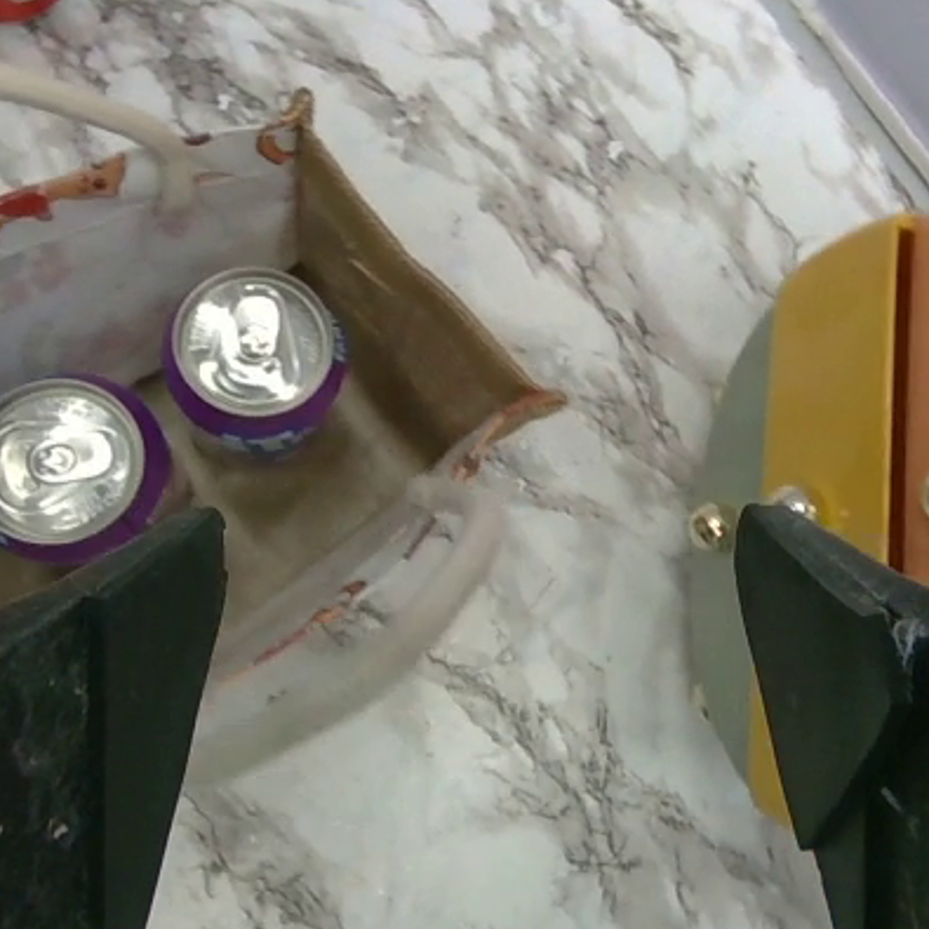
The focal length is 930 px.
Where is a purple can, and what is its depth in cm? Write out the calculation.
Pixel: (255, 349)
Endpoints: (193, 290), (315, 430)
Apparent size = √((315 - 193)² + (430 - 290)²) = 186 px
Actual size ≈ 6.5 cm
Depth = focal length × actual size / apparent size = 930 × 6.5 / 186 = 32.5 cm
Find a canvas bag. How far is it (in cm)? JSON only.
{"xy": [62, 273], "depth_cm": 31.5}
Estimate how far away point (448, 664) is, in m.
0.431
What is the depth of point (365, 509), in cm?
43.1
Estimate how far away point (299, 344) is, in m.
0.327
